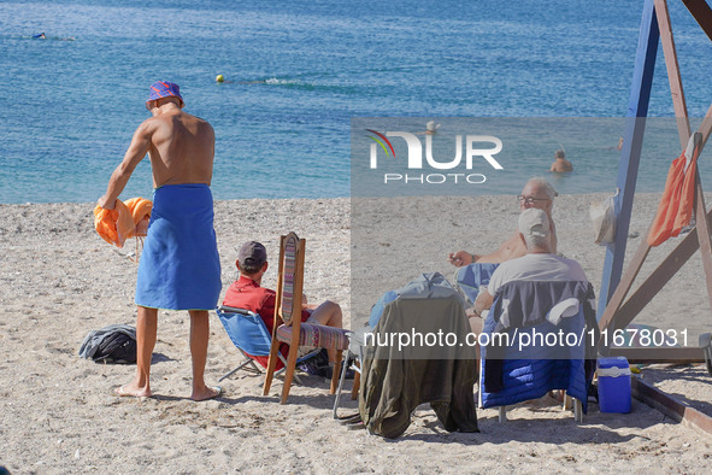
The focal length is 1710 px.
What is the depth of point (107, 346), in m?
11.180
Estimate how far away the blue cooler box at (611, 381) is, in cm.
941.4
